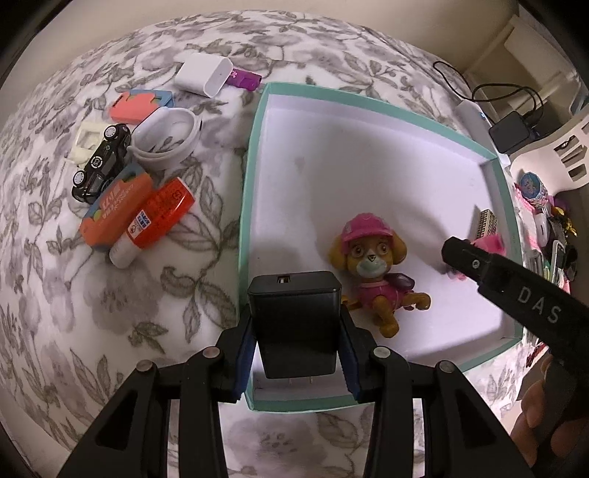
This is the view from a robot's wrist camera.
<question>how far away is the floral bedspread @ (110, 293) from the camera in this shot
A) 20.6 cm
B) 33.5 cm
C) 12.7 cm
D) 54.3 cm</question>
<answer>C) 12.7 cm</answer>
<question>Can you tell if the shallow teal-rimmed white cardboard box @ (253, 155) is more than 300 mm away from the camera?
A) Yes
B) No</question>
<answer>B) No</answer>
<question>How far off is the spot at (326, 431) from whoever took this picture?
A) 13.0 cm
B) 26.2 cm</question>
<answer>A) 13.0 cm</answer>
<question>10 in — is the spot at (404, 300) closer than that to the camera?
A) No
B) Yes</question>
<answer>B) Yes</answer>
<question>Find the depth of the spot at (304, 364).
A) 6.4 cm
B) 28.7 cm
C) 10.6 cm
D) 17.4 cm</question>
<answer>C) 10.6 cm</answer>
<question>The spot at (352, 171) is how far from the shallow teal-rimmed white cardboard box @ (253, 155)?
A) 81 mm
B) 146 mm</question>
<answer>A) 81 mm</answer>
